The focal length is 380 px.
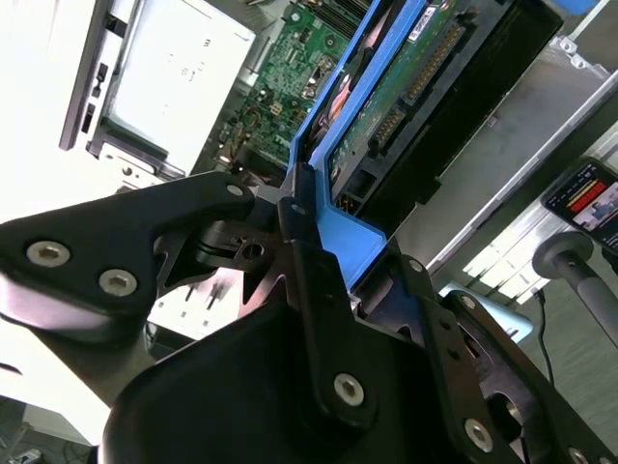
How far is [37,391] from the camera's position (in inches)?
2.89

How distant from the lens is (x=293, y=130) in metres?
0.45

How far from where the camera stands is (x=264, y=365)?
0.07 m

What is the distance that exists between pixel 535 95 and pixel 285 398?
0.41m

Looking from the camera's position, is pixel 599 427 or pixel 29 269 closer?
pixel 29 269

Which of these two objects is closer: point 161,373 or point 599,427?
point 161,373

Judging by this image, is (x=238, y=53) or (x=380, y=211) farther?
(x=238, y=53)

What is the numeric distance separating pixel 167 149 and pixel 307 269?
270mm

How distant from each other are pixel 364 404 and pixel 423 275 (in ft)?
0.22

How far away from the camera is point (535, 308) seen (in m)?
0.60

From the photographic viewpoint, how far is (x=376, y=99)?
0.14 meters

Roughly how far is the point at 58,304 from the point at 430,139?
0.11 m

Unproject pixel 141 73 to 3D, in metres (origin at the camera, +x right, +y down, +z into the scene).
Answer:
(-0.126, -0.118, 0.286)

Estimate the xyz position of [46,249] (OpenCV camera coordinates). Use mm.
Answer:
(-46, 4, 67)

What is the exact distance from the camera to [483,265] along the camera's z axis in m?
0.56

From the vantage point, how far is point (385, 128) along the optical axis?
0.12 metres

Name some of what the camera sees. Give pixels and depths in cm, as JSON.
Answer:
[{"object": "blue carrier", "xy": [338, 237], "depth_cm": 12.9}]

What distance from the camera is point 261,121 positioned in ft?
1.46
